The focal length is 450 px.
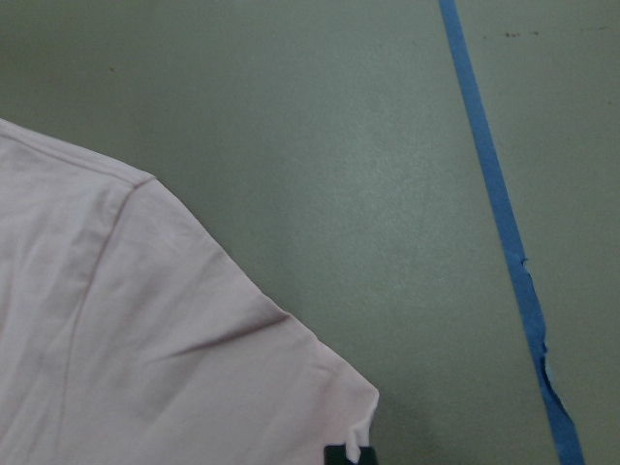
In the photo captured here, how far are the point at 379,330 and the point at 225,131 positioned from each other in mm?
141

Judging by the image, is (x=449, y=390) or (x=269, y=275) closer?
(x=449, y=390)

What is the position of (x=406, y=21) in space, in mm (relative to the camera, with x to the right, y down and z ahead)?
(62, -136, 290)

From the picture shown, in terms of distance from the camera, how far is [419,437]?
0.188m

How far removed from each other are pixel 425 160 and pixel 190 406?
0.559ft

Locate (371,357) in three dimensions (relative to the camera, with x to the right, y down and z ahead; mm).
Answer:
(27, 57, 202)

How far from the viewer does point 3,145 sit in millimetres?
257

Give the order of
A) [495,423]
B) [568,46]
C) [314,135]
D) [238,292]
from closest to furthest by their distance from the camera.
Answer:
[495,423], [238,292], [314,135], [568,46]

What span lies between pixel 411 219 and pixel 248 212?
0.085 meters

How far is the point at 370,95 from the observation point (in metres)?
0.265

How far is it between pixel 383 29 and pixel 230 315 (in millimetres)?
204

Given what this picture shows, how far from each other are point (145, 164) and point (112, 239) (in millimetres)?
48

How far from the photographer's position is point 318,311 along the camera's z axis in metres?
0.212

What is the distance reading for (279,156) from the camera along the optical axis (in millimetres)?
250

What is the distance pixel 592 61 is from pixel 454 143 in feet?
0.356

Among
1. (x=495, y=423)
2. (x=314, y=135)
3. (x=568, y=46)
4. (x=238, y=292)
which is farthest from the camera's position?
(x=568, y=46)

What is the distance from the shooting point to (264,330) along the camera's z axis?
209 millimetres

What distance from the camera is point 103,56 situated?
0.936ft

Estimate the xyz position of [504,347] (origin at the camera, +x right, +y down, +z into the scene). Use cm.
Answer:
(8.7, 5.2, 20.2)

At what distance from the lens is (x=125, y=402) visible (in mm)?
197

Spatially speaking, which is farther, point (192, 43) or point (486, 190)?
point (192, 43)

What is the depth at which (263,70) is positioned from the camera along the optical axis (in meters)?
0.276

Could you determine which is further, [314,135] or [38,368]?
[314,135]
